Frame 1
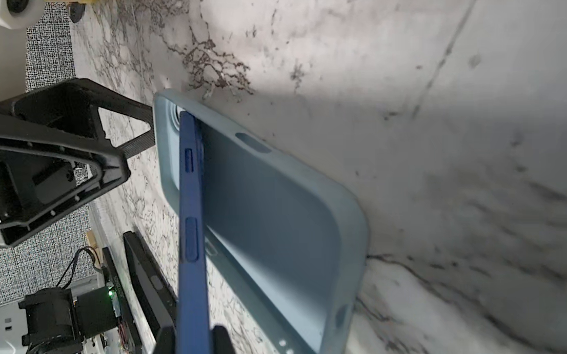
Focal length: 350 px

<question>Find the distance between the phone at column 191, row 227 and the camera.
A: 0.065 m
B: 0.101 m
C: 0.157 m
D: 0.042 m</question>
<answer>B</answer>
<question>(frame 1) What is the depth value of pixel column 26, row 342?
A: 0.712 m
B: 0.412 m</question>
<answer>B</answer>
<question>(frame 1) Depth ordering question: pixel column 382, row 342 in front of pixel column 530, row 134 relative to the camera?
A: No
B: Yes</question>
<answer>A</answer>
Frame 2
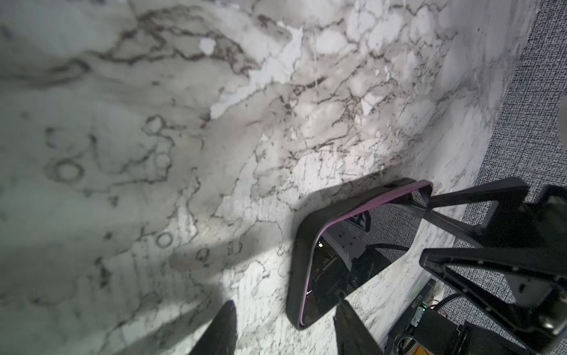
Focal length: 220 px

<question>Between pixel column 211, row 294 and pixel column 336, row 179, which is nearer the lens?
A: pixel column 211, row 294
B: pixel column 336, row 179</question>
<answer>A</answer>
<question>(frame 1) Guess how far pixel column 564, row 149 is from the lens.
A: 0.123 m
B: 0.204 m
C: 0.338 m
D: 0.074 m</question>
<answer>D</answer>
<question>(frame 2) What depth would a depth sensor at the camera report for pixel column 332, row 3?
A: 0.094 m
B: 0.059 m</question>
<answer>A</answer>
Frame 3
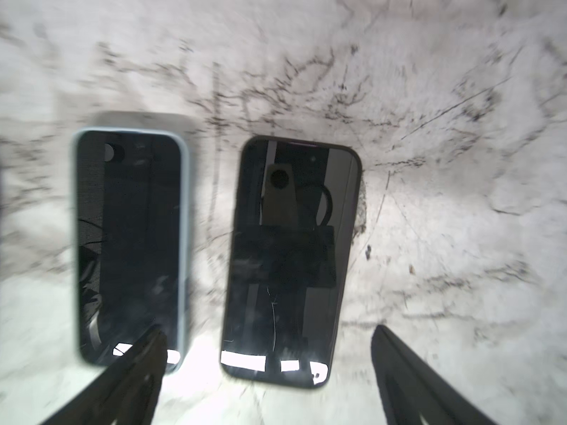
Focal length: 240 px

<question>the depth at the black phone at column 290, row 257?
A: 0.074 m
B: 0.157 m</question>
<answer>B</answer>
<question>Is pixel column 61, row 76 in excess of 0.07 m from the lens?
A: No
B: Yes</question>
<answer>B</answer>
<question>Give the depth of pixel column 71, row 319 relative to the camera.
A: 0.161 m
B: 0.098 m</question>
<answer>A</answer>
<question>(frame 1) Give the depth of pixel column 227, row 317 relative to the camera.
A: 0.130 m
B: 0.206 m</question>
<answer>B</answer>
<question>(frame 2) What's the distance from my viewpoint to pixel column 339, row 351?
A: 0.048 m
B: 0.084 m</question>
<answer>B</answer>
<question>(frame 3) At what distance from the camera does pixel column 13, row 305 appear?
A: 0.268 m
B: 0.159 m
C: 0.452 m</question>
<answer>B</answer>
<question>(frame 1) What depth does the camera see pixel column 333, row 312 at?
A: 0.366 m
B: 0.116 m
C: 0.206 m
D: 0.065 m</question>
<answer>B</answer>
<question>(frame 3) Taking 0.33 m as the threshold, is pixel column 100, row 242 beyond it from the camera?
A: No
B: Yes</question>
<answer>A</answer>
